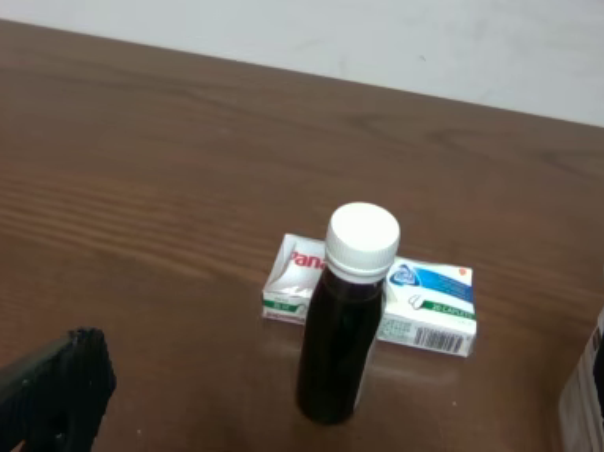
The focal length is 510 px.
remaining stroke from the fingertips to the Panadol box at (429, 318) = 146 millimeters
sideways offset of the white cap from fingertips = Right: 10 millimeters
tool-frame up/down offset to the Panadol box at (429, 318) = Down: 125 millimeters
